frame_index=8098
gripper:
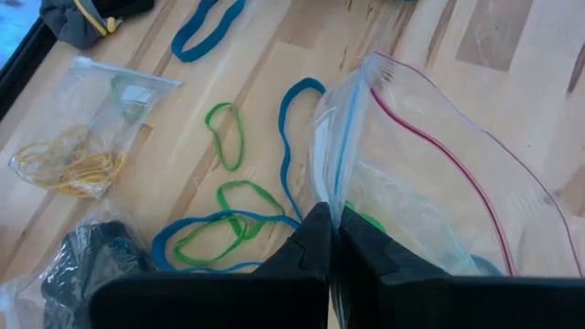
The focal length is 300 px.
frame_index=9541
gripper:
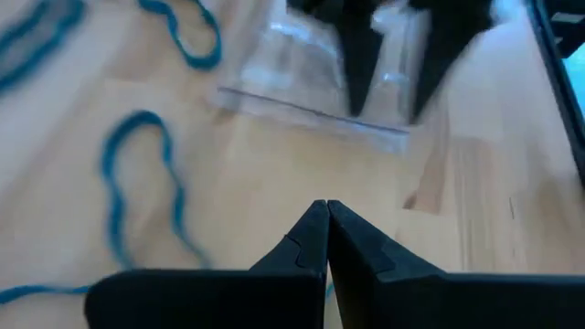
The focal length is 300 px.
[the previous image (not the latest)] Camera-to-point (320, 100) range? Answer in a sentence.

It's 27.5 cm away.

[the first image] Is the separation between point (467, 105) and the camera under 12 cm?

no

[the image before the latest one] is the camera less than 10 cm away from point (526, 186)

no

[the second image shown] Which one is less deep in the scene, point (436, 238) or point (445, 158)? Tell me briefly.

Point (436, 238).

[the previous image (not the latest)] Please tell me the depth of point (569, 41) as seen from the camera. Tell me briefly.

About 24.9 cm from the camera.

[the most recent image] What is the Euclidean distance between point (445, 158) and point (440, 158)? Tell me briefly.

Around 0.4 cm, point to point.

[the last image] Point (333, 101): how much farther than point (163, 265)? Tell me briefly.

7.2 cm behind.

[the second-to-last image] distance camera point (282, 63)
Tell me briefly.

Somewhere near 30.9 cm.

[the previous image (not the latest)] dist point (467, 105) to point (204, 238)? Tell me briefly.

About 26.1 cm apart.

